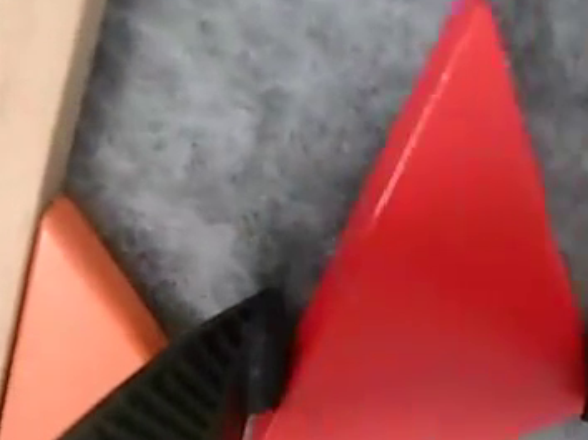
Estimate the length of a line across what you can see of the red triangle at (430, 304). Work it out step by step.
Actual size ~ 4.3 cm
Edges: (333, 259), (584, 376)
Size in the image = sqrt((584 - 333)**2 + (376 - 259)**2) = 277 px
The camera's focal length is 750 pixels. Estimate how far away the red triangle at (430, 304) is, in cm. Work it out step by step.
Distance from the camera = focal length * actual size / size in the image = 750 * 4.3 / 277 = 11.6 cm
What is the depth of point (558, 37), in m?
0.104
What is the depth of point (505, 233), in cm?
10.3
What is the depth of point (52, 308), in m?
0.109
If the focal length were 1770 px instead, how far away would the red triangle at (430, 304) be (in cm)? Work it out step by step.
Distance from the camera = focal length * actual size / size in the image = 1770 * 4.3 / 277 = 27.5 cm
